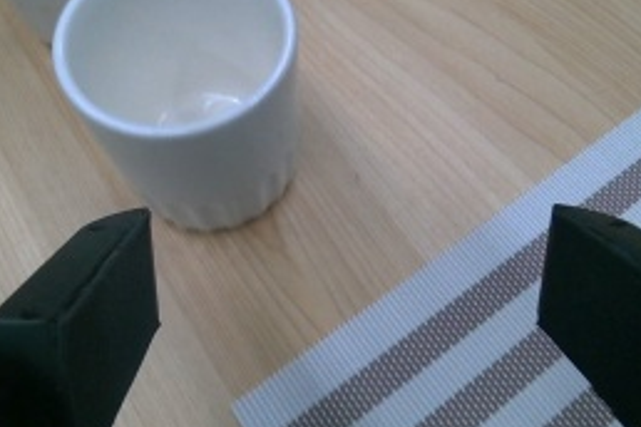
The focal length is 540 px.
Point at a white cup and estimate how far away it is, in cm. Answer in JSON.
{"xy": [172, 50], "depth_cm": 17.7}
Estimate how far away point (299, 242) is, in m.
0.187
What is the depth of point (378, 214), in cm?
19.1
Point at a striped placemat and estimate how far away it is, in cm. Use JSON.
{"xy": [436, 405], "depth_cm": 16.5}
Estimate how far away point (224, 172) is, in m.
0.149
